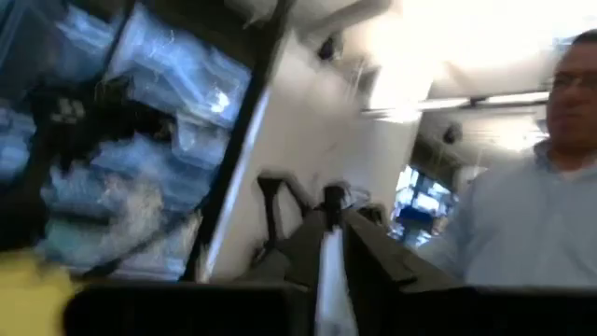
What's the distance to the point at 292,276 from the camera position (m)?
0.060 meters.
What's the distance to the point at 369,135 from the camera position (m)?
3.093 meters.
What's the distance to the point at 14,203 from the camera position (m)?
0.602 meters.
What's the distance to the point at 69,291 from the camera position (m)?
0.589 meters.
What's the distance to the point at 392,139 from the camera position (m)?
3.085 meters.
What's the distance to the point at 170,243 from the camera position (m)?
0.781 meters.
